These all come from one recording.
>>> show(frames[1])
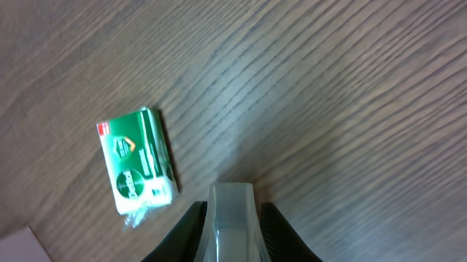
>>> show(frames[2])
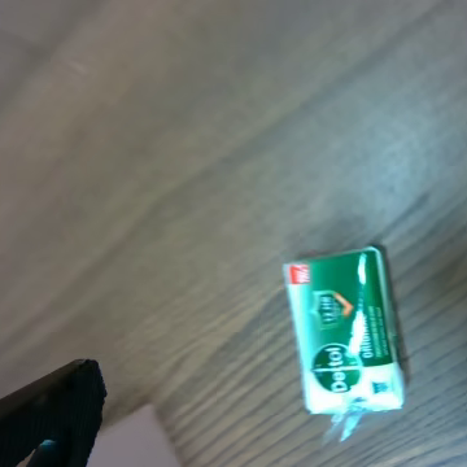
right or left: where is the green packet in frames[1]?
left
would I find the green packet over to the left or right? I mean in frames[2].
right
